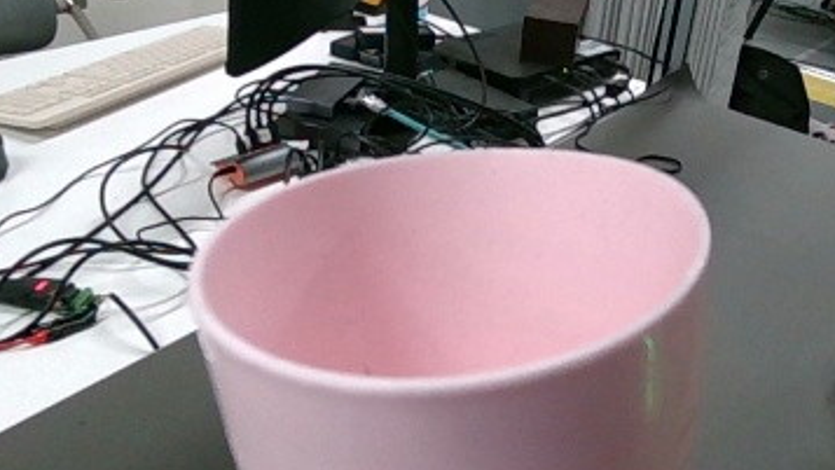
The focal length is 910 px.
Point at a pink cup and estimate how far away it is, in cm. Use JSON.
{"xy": [454, 340], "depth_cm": 15.8}
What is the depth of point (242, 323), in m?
0.12
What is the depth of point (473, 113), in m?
1.13
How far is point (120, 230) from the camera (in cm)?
89.9
